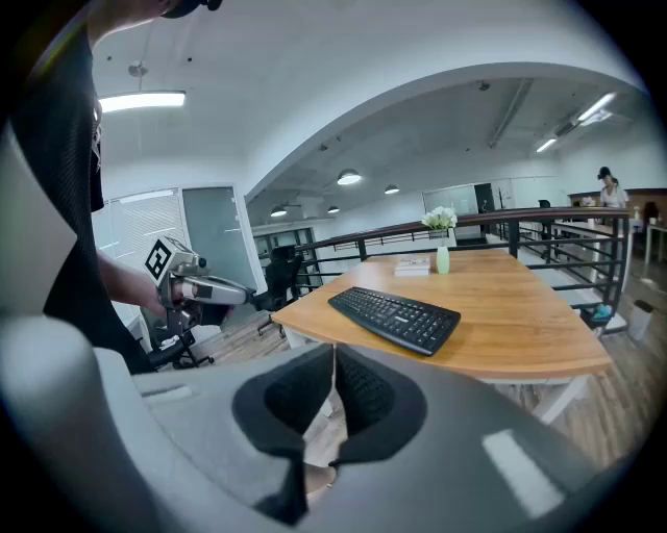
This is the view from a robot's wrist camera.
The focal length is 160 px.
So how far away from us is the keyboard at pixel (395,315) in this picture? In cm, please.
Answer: about 38.6 cm
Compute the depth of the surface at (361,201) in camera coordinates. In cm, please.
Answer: about 601.7 cm
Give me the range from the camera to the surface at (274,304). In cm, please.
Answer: about 170.0 cm
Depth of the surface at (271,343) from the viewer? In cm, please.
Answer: about 174.5 cm
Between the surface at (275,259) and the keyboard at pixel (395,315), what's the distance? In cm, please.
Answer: about 137.3 cm
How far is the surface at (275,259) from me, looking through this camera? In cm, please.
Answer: about 151.9 cm
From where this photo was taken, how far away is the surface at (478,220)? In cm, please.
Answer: about 86.2 cm
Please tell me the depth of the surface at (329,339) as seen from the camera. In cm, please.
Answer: about 41.3 cm
